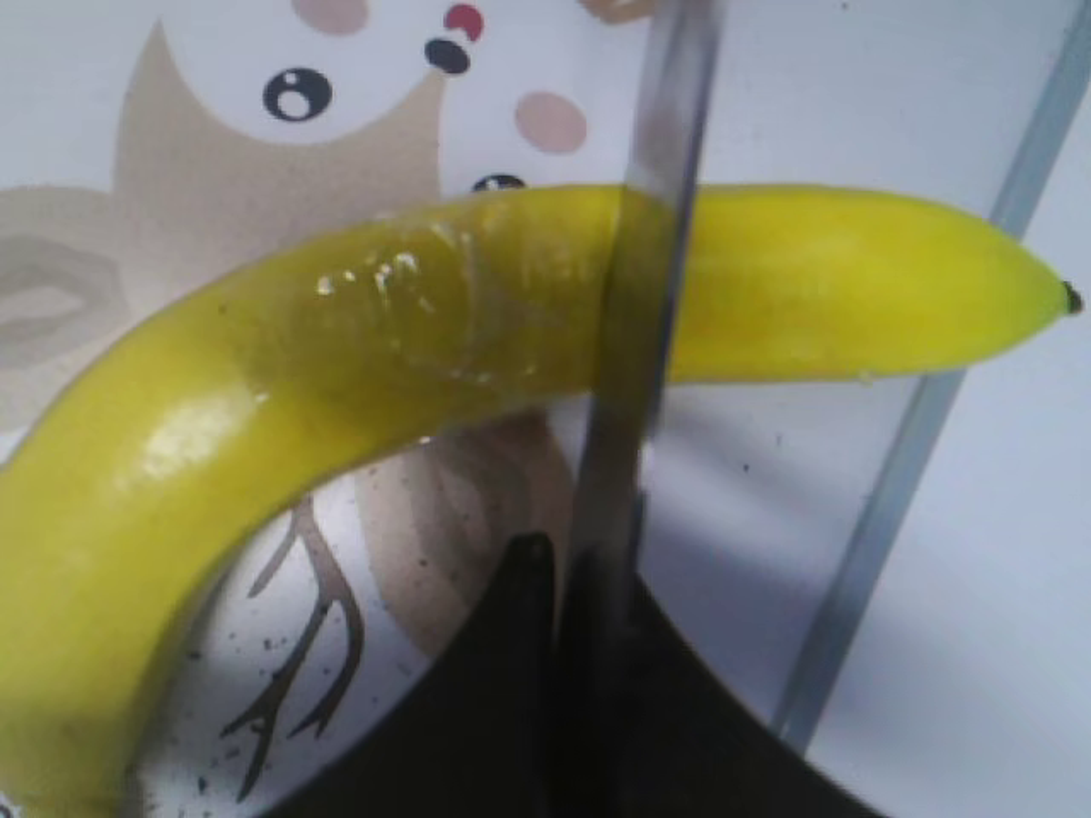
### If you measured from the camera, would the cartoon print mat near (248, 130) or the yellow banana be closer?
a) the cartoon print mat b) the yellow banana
b) the yellow banana

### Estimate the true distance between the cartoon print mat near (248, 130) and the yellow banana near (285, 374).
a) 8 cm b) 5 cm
b) 5 cm

